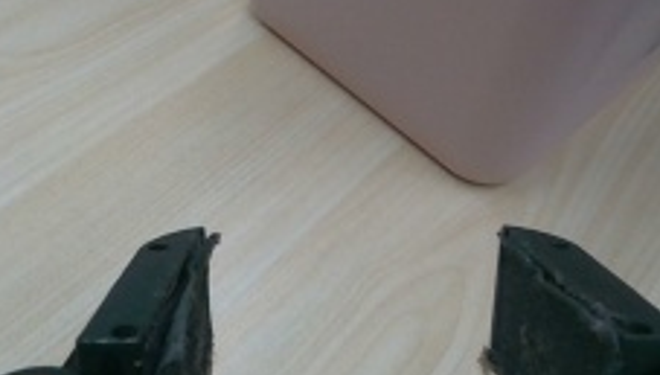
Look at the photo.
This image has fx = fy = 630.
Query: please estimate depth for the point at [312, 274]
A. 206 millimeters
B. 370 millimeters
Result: A
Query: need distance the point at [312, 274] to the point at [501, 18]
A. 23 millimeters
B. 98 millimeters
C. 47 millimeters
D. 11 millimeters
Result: B
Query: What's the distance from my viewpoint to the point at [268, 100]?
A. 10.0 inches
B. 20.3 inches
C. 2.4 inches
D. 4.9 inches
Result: A
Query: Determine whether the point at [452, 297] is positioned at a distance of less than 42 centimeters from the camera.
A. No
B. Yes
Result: B
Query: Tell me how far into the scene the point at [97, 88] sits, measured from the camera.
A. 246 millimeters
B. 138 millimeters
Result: A
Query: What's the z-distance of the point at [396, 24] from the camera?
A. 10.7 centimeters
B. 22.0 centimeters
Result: B
